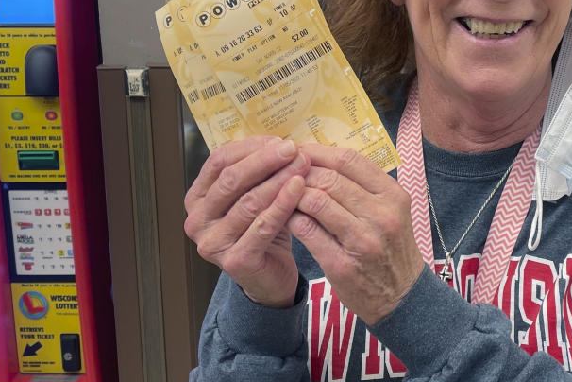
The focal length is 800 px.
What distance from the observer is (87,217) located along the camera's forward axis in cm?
219

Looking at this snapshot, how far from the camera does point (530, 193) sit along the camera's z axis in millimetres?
1023

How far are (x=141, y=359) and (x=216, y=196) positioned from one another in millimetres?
1471

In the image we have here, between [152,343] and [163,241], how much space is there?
29 cm

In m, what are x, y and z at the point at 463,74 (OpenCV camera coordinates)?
(0.23, -0.15, 1.01)

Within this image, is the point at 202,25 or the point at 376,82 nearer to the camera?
the point at 202,25

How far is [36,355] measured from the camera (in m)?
2.29

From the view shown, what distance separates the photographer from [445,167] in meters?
1.11

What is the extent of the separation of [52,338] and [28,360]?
9 centimetres

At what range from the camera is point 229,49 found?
0.91 m

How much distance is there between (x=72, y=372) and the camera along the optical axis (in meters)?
2.30

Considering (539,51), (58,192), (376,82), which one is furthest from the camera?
(58,192)

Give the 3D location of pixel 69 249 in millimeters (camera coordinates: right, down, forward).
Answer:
(-560, 149, 2197)

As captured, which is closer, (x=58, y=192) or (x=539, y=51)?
(x=539, y=51)

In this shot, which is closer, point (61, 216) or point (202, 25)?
point (202, 25)

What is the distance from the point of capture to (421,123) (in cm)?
116

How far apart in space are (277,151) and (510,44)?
1.15 ft

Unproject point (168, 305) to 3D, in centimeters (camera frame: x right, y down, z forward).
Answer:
(-30, 30, 220)

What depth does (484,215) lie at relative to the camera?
1.07 meters

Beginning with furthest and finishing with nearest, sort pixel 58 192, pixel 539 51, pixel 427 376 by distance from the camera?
pixel 58 192
pixel 539 51
pixel 427 376

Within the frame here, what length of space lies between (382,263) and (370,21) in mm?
518

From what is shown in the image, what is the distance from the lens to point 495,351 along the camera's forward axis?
83 centimetres

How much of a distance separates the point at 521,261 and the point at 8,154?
152 centimetres
